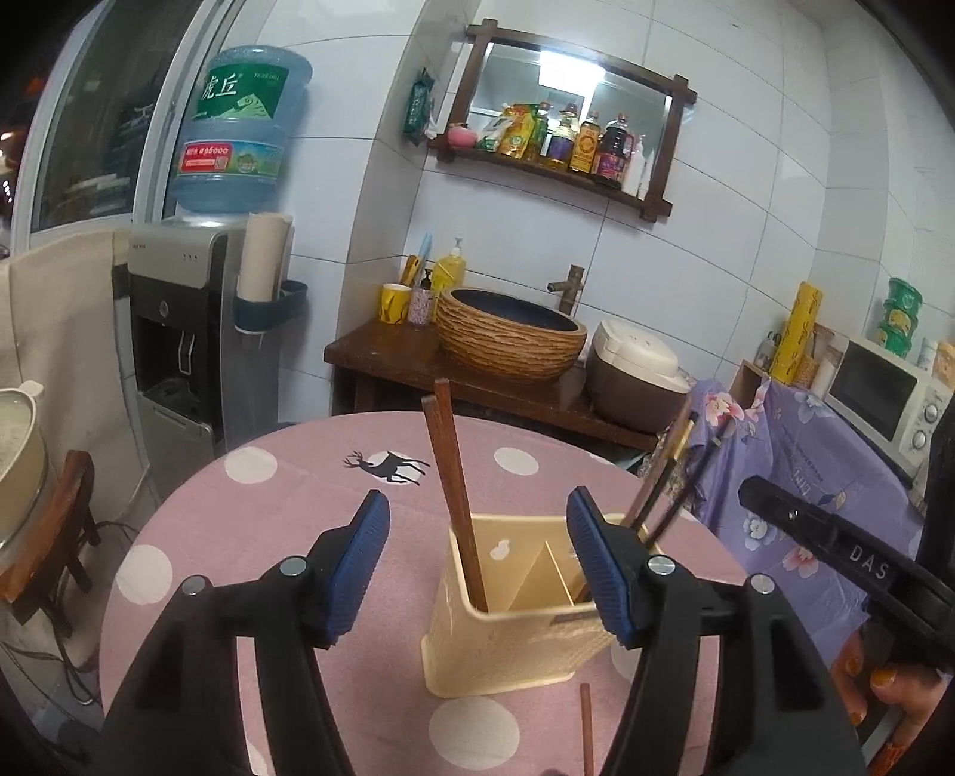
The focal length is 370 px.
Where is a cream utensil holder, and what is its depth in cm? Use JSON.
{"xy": [532, 637], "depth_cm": 17.2}
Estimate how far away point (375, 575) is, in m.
0.313
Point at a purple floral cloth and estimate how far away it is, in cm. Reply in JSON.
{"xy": [791, 440], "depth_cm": 77.4}
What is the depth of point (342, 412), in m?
0.942
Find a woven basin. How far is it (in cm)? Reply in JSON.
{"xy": [502, 335], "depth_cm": 75.1}
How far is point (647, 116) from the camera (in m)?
0.826
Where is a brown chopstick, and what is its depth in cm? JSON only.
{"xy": [439, 413], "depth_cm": 17.4}
